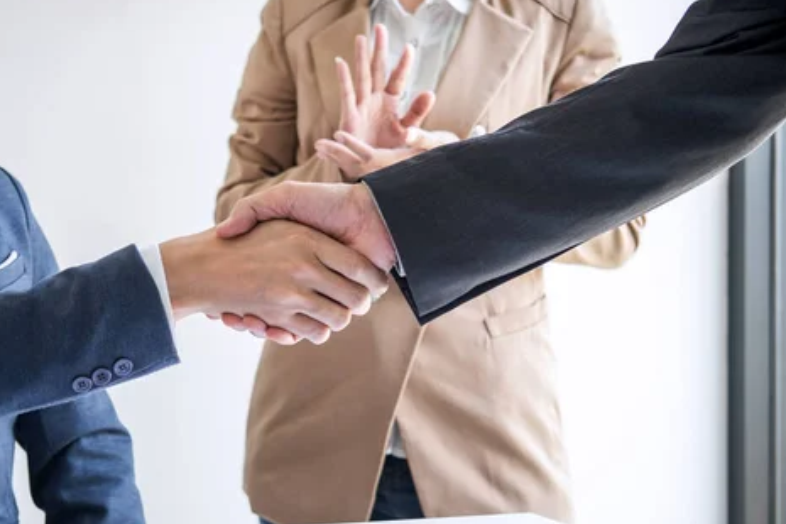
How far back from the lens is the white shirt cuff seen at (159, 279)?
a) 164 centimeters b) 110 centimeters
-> a
